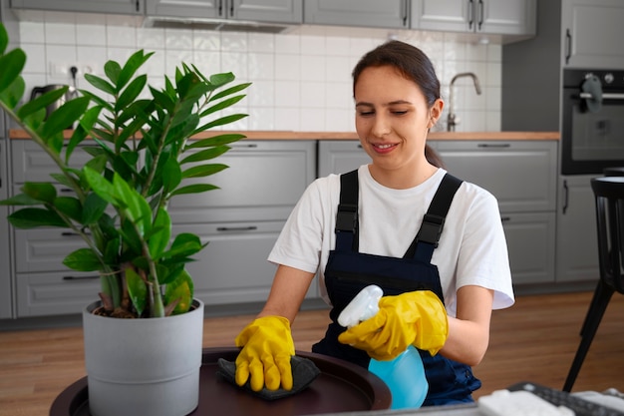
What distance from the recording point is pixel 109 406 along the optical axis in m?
0.81

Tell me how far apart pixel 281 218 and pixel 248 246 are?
0.22 meters

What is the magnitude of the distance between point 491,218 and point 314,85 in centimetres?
306

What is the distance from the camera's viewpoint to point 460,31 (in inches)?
164

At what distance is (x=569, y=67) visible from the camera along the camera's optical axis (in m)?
4.13

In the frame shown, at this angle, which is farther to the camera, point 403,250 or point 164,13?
point 164,13

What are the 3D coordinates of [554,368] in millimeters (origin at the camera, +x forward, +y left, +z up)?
(2818, -937, -619)

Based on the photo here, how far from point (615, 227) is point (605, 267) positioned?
0.21 metres

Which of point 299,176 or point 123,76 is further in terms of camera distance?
point 299,176

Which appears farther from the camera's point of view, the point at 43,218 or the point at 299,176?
the point at 299,176

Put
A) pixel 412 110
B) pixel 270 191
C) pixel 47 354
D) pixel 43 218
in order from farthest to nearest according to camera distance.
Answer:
pixel 270 191 > pixel 47 354 > pixel 412 110 > pixel 43 218

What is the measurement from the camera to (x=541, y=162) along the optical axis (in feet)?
13.3

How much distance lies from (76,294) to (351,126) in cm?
189

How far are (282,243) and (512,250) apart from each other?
9.41 ft

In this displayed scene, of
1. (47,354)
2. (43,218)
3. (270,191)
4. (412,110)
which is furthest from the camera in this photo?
(270,191)

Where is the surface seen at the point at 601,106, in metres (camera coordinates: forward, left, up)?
(4.22, -1.67, 0.59)

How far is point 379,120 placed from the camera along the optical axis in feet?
4.45

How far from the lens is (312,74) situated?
4.29 m

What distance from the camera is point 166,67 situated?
13.2 ft

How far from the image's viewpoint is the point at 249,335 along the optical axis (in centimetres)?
113

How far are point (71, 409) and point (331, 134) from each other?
2.90m

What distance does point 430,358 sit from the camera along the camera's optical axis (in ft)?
4.34

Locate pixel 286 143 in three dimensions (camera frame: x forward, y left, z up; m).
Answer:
(3.62, 0.13, 0.32)
